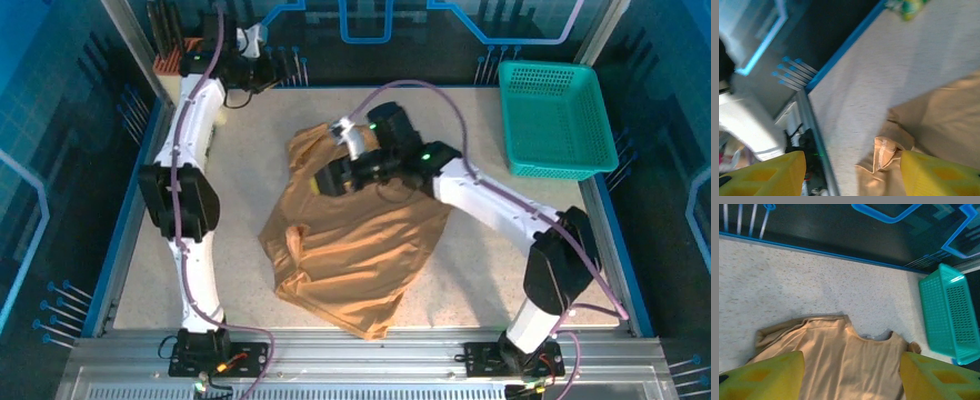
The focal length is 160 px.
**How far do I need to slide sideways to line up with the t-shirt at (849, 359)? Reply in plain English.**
About 0.5 cm left.

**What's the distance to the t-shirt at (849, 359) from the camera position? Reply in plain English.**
Looks like 37.8 cm.

